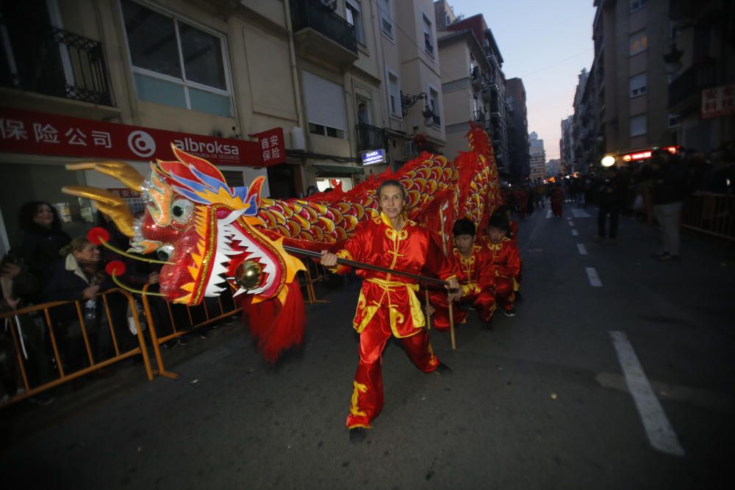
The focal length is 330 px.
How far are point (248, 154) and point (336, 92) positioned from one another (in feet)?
18.4

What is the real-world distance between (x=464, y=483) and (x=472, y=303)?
91.4 inches

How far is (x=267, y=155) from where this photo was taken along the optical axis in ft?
25.4

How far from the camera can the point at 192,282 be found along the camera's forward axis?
1.67m

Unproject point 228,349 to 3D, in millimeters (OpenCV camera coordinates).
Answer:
(-1585, 1194, 3814)

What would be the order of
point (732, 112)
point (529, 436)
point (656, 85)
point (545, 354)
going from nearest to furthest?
point (529, 436)
point (545, 354)
point (732, 112)
point (656, 85)

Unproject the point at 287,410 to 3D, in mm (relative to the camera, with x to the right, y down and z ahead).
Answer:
(-610, 1265, 2551)

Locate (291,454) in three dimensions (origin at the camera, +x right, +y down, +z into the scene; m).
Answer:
(-0.48, 1.31, 2.09)

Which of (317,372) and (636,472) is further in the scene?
(317,372)

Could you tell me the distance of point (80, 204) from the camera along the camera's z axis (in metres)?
5.53

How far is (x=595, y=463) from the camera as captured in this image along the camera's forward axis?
5.84ft

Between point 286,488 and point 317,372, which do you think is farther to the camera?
point 317,372

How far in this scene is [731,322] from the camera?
3.30 meters

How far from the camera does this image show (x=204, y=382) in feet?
10.3

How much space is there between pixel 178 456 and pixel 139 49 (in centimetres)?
727

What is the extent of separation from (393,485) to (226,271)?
4.75 ft

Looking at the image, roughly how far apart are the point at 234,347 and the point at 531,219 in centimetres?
1440

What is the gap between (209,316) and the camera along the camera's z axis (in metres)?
4.57

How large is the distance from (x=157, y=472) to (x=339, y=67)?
1197 cm

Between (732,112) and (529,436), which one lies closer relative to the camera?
(529,436)

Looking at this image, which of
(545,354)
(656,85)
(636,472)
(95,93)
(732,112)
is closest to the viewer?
(636,472)

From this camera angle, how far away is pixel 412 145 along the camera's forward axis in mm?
15453

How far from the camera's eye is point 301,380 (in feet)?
9.73
